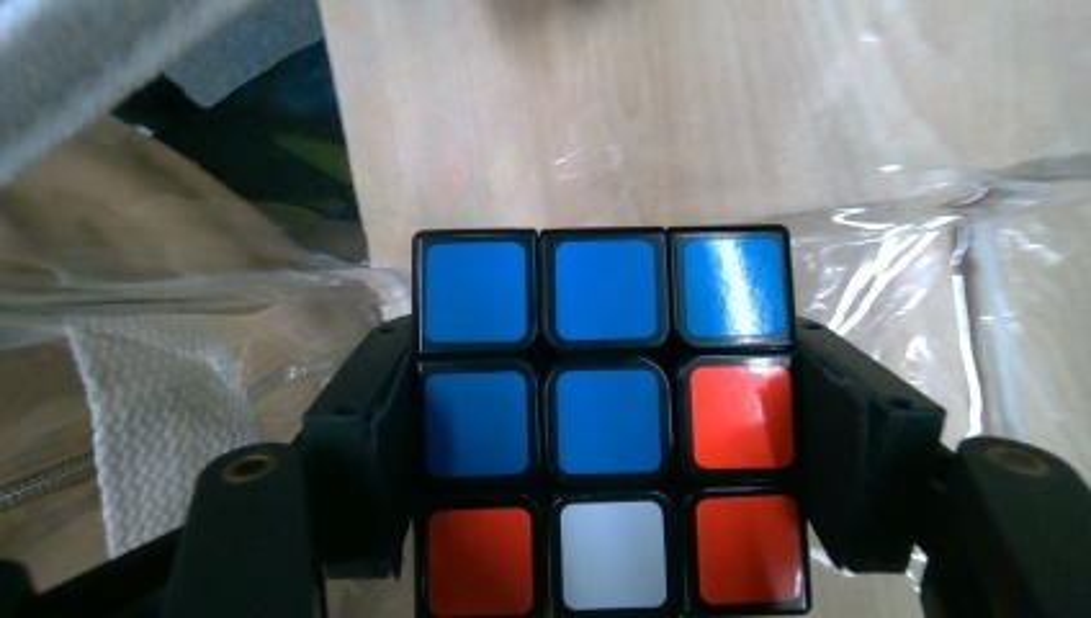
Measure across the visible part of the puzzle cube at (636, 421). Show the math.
Physical size ≈ 5.7 cm
Endpoints: (423, 423), (794, 420)
Size in pixels = √((794 − 423)² + (423 − 420)²) = 371 px
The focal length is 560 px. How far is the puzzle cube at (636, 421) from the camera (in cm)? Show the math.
Distance = focal length × physical size ÷ size in pixels = 560 × 5.7 ÷ 371 = 8.6 cm
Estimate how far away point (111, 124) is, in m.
0.279
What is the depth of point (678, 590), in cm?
8.3
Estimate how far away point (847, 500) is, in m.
0.073
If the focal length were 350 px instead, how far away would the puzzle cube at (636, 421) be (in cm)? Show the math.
Distance = focal length × physical size ÷ size in pixels = 350 × 5.7 ÷ 371 = 5.4 cm
